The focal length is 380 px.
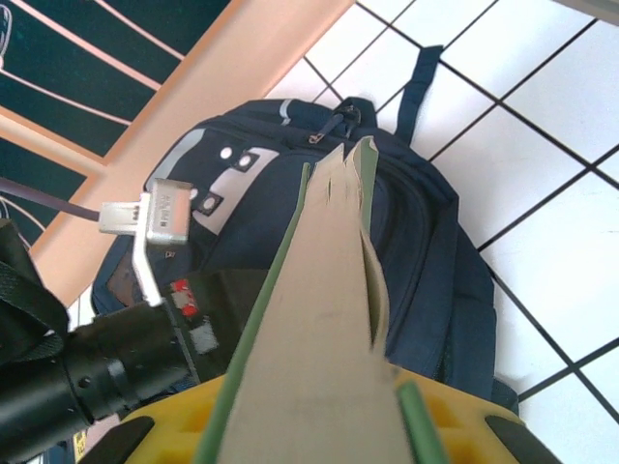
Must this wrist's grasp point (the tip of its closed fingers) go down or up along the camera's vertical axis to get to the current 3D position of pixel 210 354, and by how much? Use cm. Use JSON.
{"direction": "down", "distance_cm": 3.0}

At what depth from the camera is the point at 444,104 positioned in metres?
0.373

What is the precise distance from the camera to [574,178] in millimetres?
278

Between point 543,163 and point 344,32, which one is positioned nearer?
point 543,163

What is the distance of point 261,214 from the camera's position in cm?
34.6

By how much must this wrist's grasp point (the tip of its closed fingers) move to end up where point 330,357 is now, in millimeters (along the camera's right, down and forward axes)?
(2, -12, -23)

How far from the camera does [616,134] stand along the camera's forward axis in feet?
0.890

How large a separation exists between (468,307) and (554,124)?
0.164 meters

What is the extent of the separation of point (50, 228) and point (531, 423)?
71.2 centimetres

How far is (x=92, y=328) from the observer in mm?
209

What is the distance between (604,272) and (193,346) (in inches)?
10.26

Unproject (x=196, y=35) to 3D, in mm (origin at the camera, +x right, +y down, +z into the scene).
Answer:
(-153, -273, 516)

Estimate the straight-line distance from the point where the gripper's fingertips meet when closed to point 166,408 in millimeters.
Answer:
38

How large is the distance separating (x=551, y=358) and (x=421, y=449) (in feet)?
0.798

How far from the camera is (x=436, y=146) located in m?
0.361

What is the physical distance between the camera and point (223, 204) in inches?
15.32

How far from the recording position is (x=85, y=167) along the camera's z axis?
0.588 m

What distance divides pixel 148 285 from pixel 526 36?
1.247ft

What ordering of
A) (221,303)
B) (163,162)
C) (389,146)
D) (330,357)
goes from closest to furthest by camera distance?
(330,357) → (221,303) → (389,146) → (163,162)

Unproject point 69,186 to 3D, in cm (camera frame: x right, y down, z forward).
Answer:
(-37.9, -7.9, 59.8)

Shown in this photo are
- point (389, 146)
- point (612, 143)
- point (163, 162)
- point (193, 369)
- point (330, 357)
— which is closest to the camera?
point (330, 357)

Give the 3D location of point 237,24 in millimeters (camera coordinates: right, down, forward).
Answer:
(-99, -292, 524)

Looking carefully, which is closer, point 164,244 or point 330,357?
point 330,357

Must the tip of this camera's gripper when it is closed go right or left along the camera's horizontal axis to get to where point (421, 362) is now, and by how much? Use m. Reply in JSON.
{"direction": "right", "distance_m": 0.077}

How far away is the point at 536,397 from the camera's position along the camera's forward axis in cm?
24.5

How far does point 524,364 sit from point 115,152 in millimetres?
595

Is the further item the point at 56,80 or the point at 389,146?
the point at 56,80
